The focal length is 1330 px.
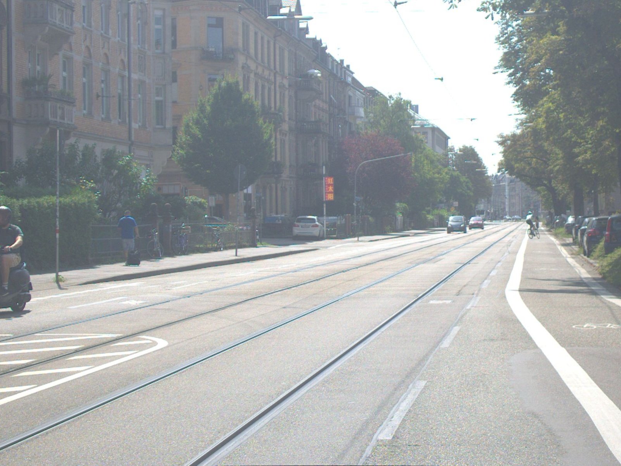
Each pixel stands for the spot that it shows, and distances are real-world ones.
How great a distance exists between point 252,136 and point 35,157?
22.3m

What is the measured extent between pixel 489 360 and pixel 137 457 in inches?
232

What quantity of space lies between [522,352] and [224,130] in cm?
5813

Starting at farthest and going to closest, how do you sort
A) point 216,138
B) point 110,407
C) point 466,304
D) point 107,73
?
1. point 216,138
2. point 107,73
3. point 466,304
4. point 110,407

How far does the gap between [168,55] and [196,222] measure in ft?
62.5

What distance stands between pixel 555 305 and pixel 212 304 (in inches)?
231

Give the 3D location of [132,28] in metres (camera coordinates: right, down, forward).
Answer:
(-8.51, -9.70, 63.68)

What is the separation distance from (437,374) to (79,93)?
41.2 m

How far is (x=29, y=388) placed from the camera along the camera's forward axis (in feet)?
39.1

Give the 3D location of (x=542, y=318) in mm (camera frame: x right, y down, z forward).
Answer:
(3303, 1211, 18967)

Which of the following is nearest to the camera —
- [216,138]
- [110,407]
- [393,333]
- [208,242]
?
[110,407]

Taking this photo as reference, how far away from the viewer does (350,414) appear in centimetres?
1014

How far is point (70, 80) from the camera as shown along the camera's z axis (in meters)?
54.2

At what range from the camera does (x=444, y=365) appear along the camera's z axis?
43.6 feet

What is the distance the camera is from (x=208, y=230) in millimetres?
52733

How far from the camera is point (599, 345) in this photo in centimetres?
1509

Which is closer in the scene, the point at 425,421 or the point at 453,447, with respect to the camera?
the point at 453,447

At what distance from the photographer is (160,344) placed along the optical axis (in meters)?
16.0

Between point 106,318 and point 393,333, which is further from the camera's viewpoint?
point 106,318

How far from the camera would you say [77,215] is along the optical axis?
37644mm

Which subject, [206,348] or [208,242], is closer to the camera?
[206,348]

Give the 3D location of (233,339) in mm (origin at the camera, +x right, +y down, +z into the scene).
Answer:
(-955, 1303, 16471)

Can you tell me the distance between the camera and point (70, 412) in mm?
10396
